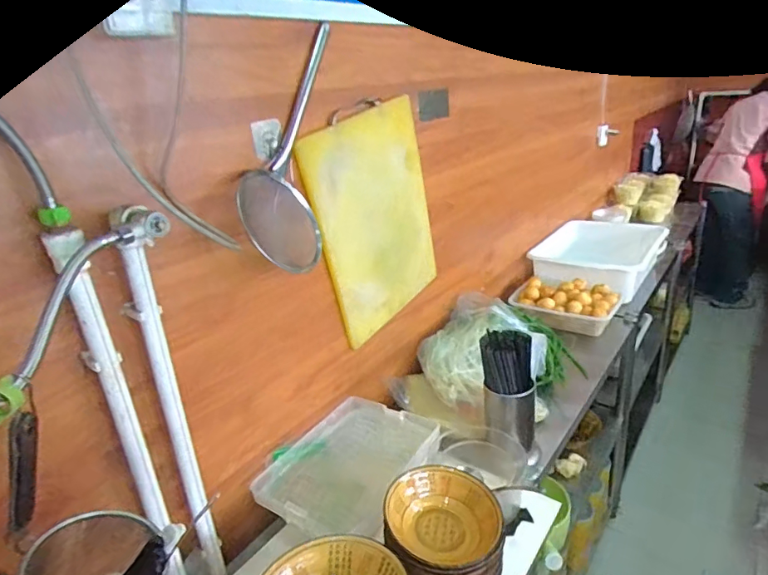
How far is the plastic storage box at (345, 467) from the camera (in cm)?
89.8
